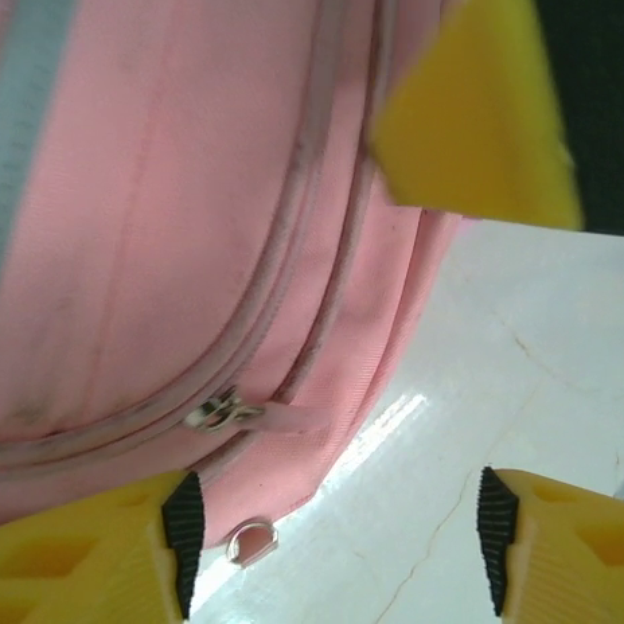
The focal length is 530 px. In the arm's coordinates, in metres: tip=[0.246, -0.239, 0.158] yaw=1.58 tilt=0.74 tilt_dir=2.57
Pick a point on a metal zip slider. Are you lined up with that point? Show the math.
Metal zip slider: at (222, 412)
Spot straight below the gripper: (256, 461)
Offset right in the picture: about -0.011 m
Offset up in the picture: about 0.013 m
Picture right, in the arm's axes = (cos(yaw), sin(yaw)) = (cos(1.58), sin(1.58)) = (-0.009, 1.000)
Picture up, in the arm's axes = (-sin(yaw), cos(yaw)) = (-1.000, -0.009)
Move = offset right * picture right + offset up * picture up = -0.011 * (-0.009, 1.000) + 0.013 * (-1.000, -0.009) = (-0.013, -0.011) m
Target = tip + move = (0.246, -0.239) + (-0.013, -0.011) = (0.233, -0.250) m
Length of the move = sqrt((-0.013)^2 + (-0.011)^2) = 0.017 m
Lined up (within 0.02 m)? 0.017 < 0.02, so yes
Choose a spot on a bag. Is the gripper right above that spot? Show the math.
Bag: at (131, 221)
Spot straight below the gripper: (256, 461)
Offset right in the picture: about -0.036 m
Offset up in the picture: about 0.053 m
Picture right, in the arm's axes = (cos(yaw), sin(yaw)) = (cos(1.58), sin(1.58)) = (-0.009, 1.000)
Picture up, in the arm's axes = (-sin(yaw), cos(yaw)) = (-1.000, -0.009)
Move = offset right * picture right + offset up * picture up = -0.036 * (-0.009, 1.000) + 0.053 * (-1.000, -0.009) = (-0.053, -0.036) m
Target = tip + move = (0.246, -0.239) + (-0.053, -0.036) = (0.193, -0.275) m
Length of the move = sqrt((-0.053)^2 + (-0.036)^2) = 0.064 m
Lined up (within 0.02 m)? 0.064 >= 0.02, so no
